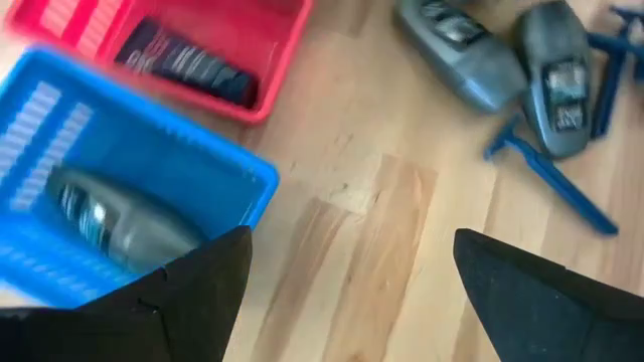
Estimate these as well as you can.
Input: From the camera's view, does the dark tube add to the count of things on the gripper's right side?
Output: no
Input: Does the left side of the frame lie nearer to the dark tube than the right side does?
Output: yes
Input: Turning the picture 90 degrees anticlockwise into portrait, which half would hold the blue basket located at [78, 124], the top or bottom?
Output: bottom
